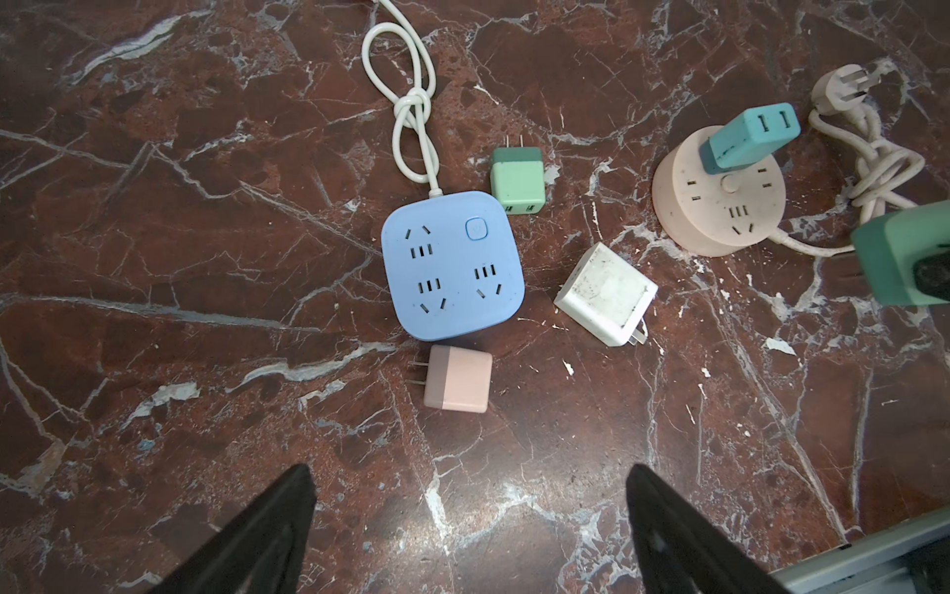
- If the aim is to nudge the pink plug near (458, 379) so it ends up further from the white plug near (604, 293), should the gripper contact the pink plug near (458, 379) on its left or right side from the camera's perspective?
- right
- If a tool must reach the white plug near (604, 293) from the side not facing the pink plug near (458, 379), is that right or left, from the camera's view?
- right
